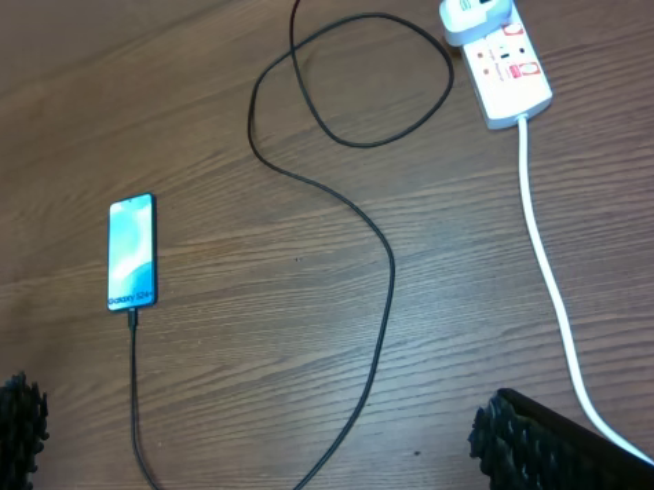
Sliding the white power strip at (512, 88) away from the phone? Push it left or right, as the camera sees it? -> right
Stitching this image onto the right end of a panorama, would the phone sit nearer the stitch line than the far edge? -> yes
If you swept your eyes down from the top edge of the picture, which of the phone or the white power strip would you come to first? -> the white power strip
